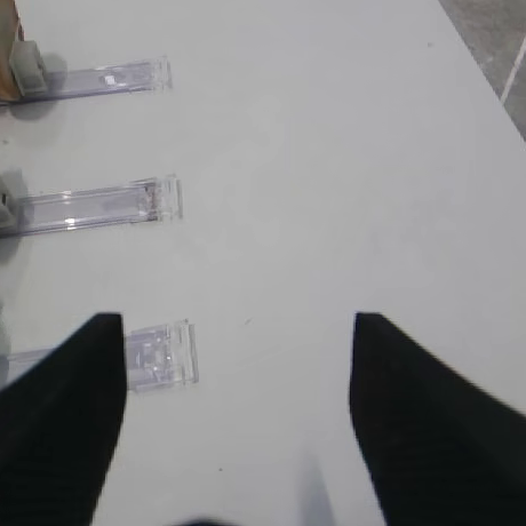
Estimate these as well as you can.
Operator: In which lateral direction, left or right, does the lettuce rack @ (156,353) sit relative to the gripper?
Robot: left
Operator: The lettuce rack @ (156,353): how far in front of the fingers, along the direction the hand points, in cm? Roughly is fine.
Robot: 19
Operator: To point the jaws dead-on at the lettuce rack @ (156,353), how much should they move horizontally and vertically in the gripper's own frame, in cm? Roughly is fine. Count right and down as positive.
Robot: [-5, 13]
